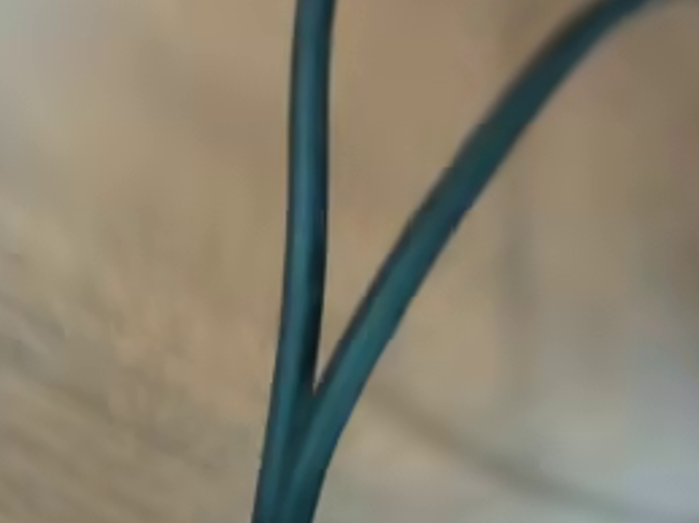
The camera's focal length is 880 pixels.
From this vantage point, how far off is the spot at (354, 122)? Reply in plain English.
=> The spot at (354, 122) is at a depth of 6.6 in.
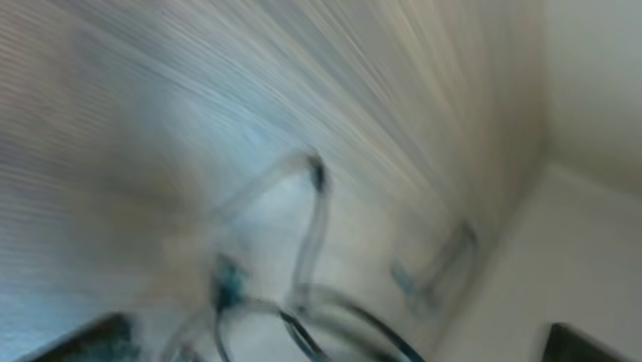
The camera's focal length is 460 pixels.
From this vantage point, how far off is the spot at (632, 158)? Reply in plain English.
=> The spot at (632, 158) is at a depth of 28.2 in.
